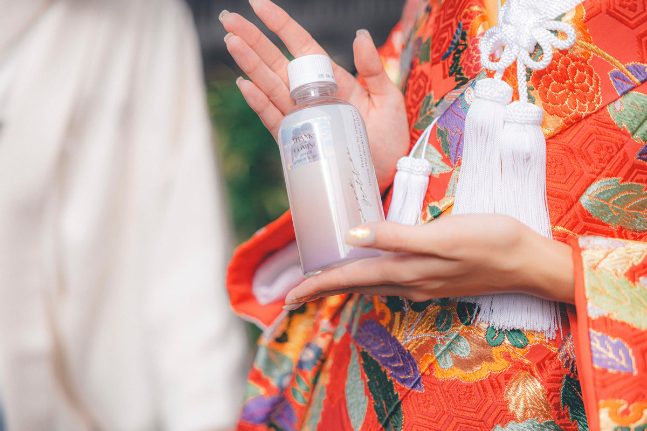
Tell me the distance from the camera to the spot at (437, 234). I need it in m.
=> About 0.247 meters
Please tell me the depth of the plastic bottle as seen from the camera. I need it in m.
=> About 0.288 meters
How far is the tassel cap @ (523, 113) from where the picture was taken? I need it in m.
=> About 0.272 meters
